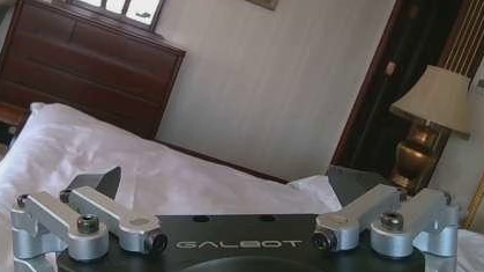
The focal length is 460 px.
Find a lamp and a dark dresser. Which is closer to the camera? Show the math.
Lamp: pixel (436, 102), depth ≈ 240.1 cm
Dark dresser: pixel (76, 58), depth ≈ 298.4 cm
Comparison: 240.1 < 298.4
Closer to the camera: lamp
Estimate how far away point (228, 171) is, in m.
1.656
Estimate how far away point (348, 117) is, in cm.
380.2
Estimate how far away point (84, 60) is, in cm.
299.5
